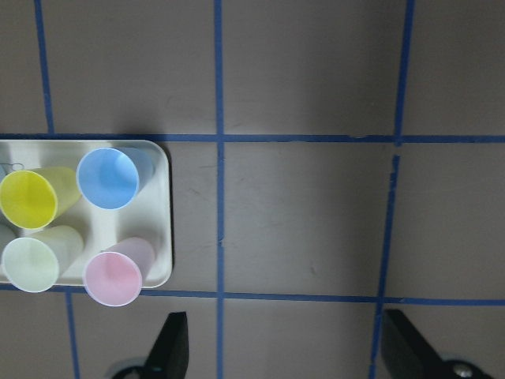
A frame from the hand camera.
The estimated width of the ikea cup at (113, 174) is 8.6 centimetres.
The z-distance from the camera to the ikea cup at (113, 174) is 49.6 centimetres.
